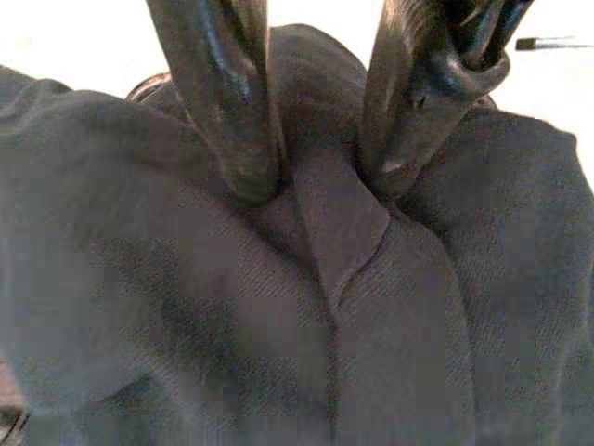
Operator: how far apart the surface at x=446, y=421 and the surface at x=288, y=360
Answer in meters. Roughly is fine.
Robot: approximately 0.03m
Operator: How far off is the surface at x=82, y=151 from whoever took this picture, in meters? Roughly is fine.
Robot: approximately 0.10m
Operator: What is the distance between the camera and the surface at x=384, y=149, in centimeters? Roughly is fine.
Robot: approximately 7cm
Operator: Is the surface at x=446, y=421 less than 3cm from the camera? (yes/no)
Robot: no
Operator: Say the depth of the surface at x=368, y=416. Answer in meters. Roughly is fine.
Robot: approximately 0.07m
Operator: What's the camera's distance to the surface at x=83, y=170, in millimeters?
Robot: approximately 93mm
